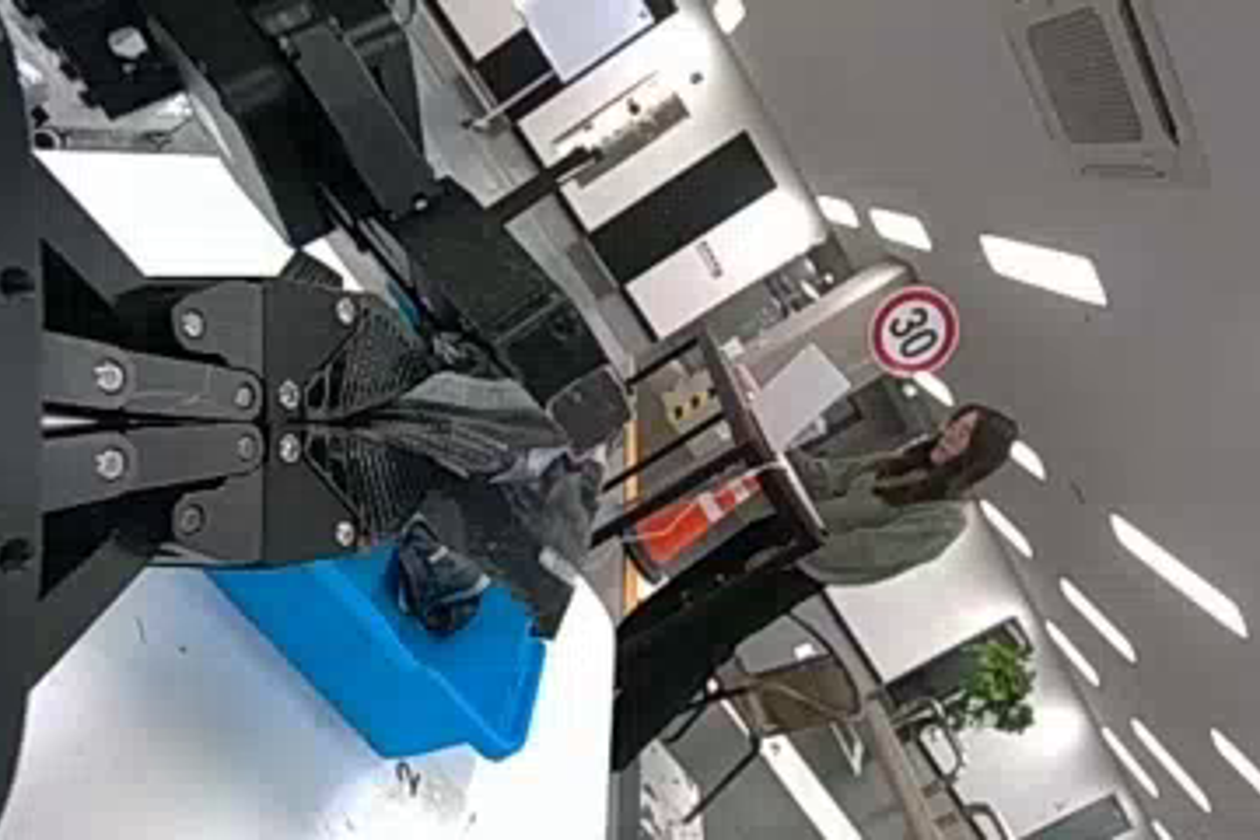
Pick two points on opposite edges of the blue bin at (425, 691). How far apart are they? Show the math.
Actual span ≈ 18.6 cm
Opposite edges: (232, 600), (534, 703)
Apparent span = √((534 − 232)² + (703 − 600)²) = 319 px
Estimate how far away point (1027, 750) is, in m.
7.268
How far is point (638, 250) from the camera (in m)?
6.890
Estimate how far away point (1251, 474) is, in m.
3.472
